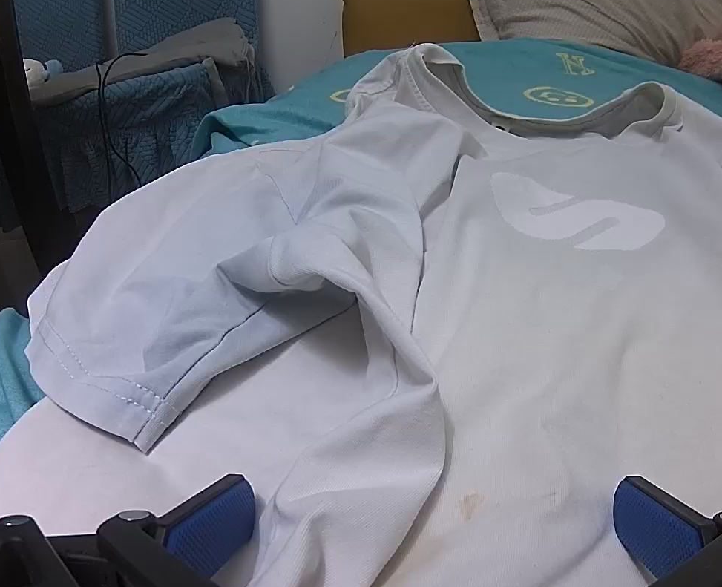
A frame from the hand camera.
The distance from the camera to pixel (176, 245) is 258 mm.
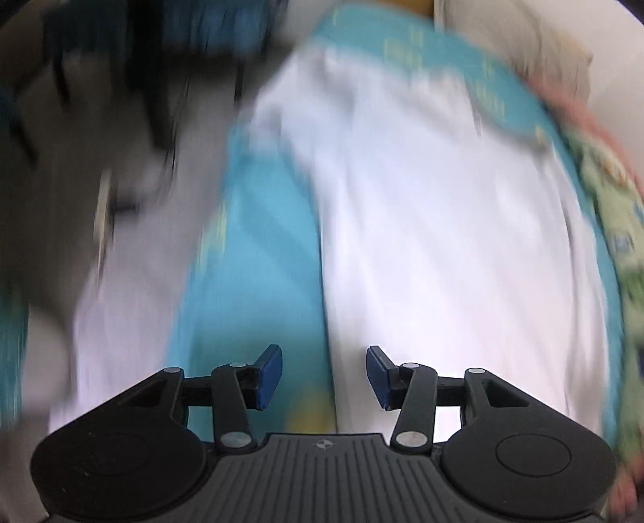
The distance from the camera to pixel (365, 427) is 185 mm.
